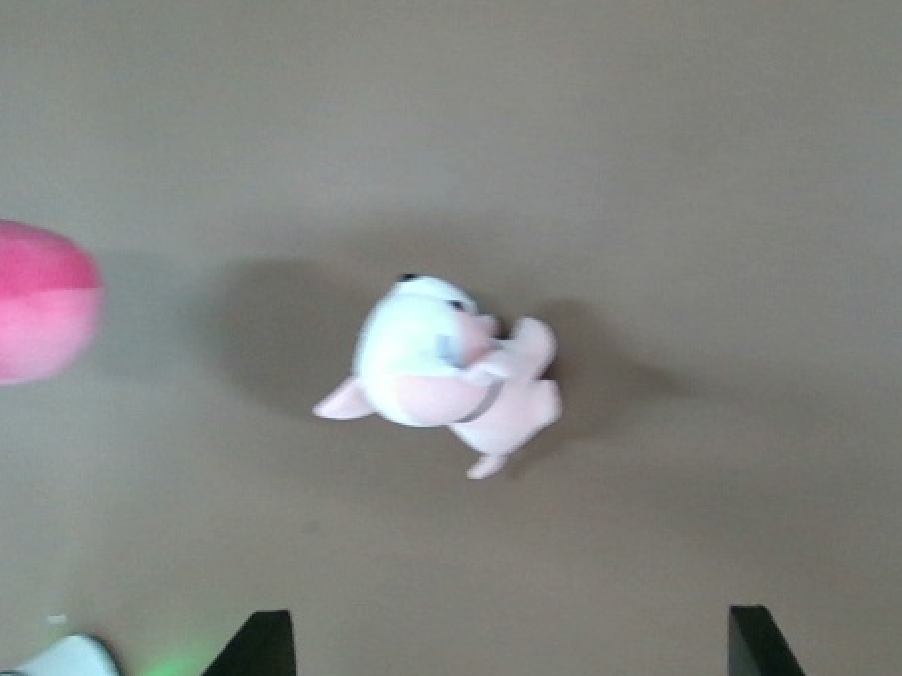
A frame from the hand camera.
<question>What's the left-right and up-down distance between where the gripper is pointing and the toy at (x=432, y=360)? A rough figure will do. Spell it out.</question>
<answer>Left by three inches, up by zero inches.</answer>
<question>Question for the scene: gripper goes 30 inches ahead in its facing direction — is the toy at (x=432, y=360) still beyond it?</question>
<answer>No.</answer>
